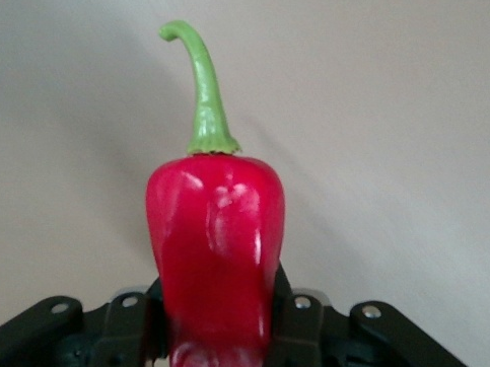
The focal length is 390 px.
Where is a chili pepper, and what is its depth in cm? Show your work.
Location: (215, 202)
Edge pixels: (146, 199), (283, 199)
Size in pixels = 283 - 146 = 137 px
Real size ≈ 4.2 cm
Distance from the camera = focal length × real size / size in pixels = 390 × 4.2 / 137 = 12.0 cm
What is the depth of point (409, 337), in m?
0.100
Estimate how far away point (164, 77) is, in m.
0.276
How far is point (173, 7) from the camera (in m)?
0.274
